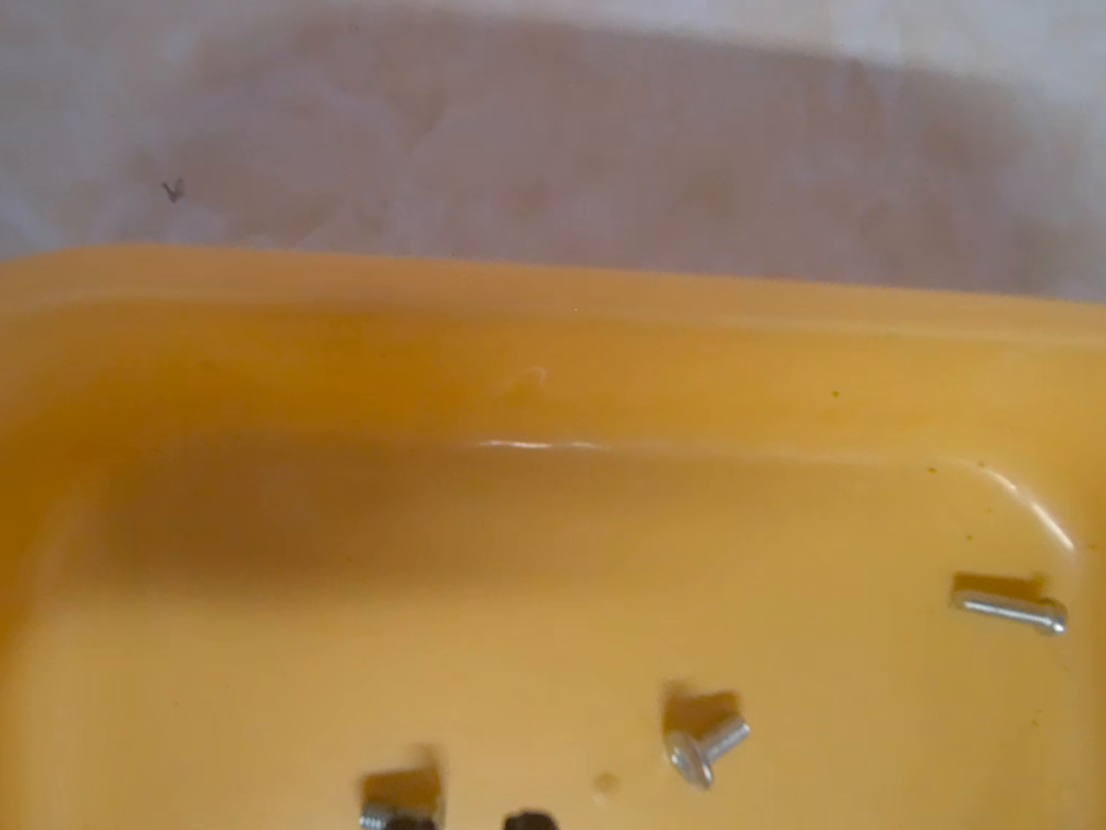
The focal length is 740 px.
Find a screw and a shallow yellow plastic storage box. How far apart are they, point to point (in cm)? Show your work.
Screw: at (1042, 614), depth ≈ 15.8 cm
Shallow yellow plastic storage box: at (169, 538), depth ≈ 13.7 cm
Offset in the image plane ≈ 18.0 cm
Depth offset = 15.8 - 13.7 = 2.1 cm
Total distance = √(offset in the image plane² + depth offset²) = √(18.0² + 2.1²) = 18.1 cm
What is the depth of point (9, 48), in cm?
14.0
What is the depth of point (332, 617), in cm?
14.1
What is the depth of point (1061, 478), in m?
0.157
